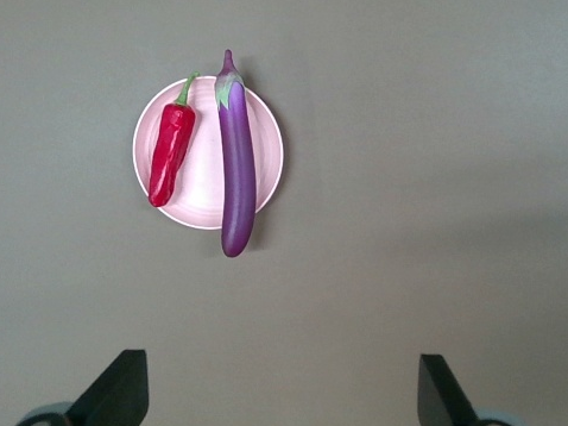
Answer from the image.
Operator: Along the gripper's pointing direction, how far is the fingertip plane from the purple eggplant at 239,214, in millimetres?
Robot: 401 millimetres.
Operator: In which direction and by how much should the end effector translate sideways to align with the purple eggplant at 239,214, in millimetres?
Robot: Left: 80 millimetres.
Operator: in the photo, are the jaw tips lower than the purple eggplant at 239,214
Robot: Yes.
